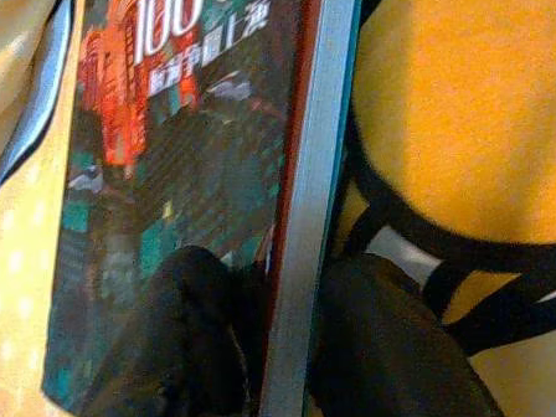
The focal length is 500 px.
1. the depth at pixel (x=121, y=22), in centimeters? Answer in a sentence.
The z-distance from the camera to pixel (x=121, y=22) is 17.8 cm.
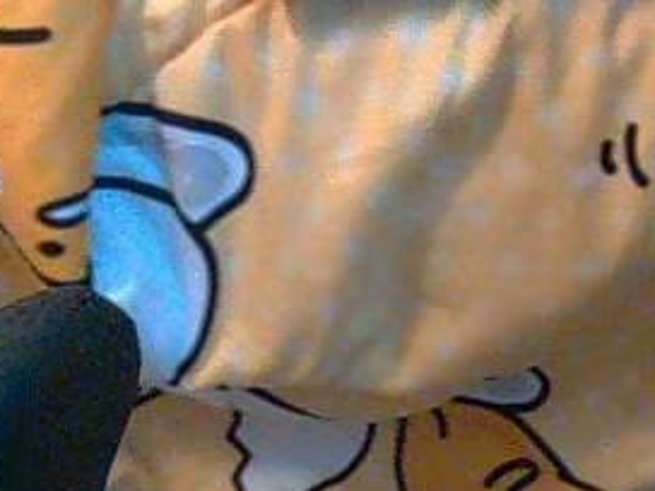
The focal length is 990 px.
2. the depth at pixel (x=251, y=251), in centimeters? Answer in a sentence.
The z-distance from the camera to pixel (x=251, y=251) is 43.3 cm.
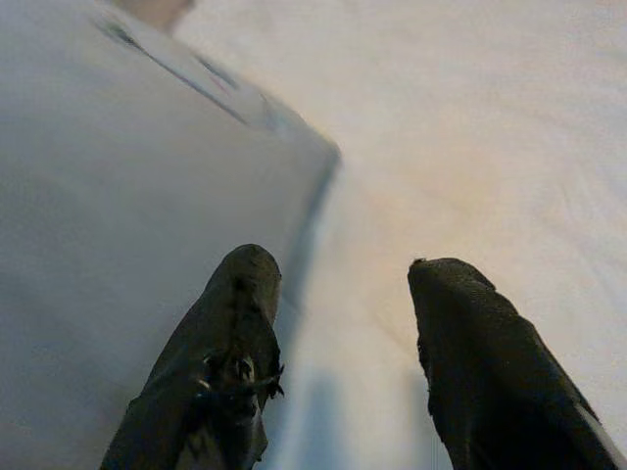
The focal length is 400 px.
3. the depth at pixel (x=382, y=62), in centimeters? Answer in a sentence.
The z-distance from the camera to pixel (x=382, y=62) is 40.9 cm.
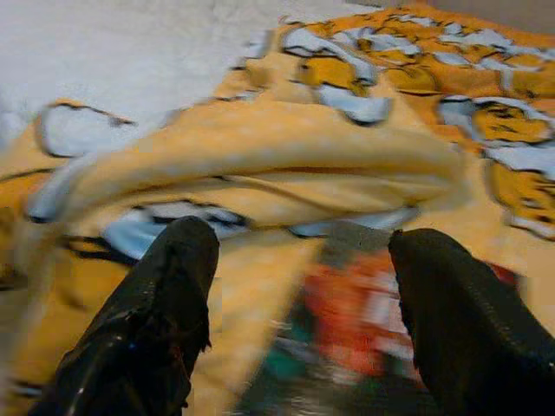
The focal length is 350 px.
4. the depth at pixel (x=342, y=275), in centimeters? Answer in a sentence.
The z-distance from the camera to pixel (x=342, y=275) is 26.1 cm.
